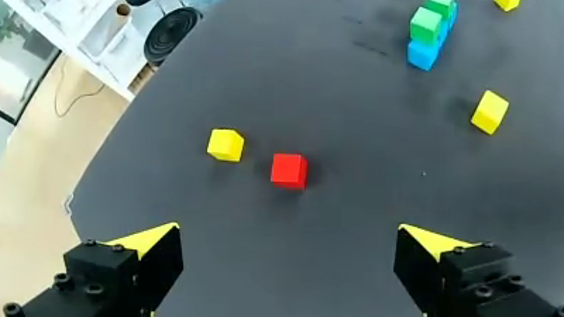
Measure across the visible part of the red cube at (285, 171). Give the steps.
Physical size: about 3.7 cm
Opposite edges: (271, 171), (306, 171)
Size in pixels = 306 - 271 = 35 px
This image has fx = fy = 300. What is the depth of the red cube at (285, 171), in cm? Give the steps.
Distance = focal length * physical size / size in pixels = 300 * 3.7 / 35 = 31.7 cm
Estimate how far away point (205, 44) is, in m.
0.475
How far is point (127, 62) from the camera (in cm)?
145.2
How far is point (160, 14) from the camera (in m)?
1.432
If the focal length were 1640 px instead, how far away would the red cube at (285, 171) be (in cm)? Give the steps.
Distance = focal length * physical size / size in pixels = 1640 * 3.7 / 35 = 173.4 cm
